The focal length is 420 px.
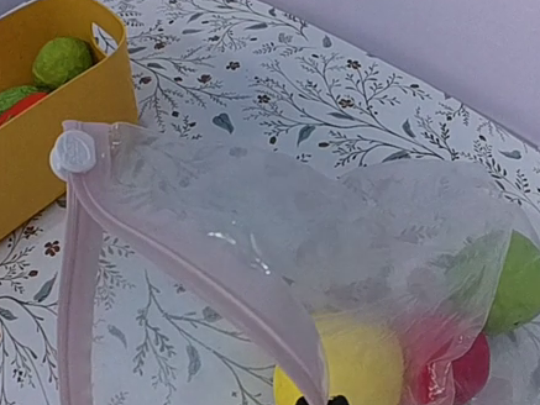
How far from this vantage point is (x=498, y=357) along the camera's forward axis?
0.28 meters

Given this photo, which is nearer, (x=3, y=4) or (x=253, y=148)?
(x=253, y=148)

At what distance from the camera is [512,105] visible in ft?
1.37

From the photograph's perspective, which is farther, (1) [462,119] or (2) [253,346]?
(1) [462,119]

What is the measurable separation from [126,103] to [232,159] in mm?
115

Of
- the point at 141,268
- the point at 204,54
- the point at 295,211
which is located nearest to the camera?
the point at 141,268

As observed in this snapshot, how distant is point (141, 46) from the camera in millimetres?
526

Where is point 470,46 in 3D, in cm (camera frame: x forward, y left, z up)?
(41.2, -22.1, 17.7)

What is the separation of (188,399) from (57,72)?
0.36 m

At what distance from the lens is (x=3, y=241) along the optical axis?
1.164ft

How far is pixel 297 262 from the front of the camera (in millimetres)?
329

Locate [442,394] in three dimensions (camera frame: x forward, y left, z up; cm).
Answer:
(23.4, -10.8, -12.4)

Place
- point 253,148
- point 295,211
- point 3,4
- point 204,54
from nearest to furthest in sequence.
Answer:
1. point 295,211
2. point 253,148
3. point 204,54
4. point 3,4

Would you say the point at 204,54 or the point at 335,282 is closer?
the point at 335,282

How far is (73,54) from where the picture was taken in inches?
16.35

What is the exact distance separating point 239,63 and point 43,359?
384 millimetres

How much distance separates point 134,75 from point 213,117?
13.7 centimetres

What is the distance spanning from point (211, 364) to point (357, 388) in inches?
4.96

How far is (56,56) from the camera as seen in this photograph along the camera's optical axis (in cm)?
40.6

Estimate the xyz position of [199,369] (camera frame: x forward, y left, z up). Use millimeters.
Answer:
(289, 53, -121)

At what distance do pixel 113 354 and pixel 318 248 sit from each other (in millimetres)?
184

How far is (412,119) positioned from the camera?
0.43 m

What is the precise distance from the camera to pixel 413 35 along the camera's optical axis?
457 millimetres
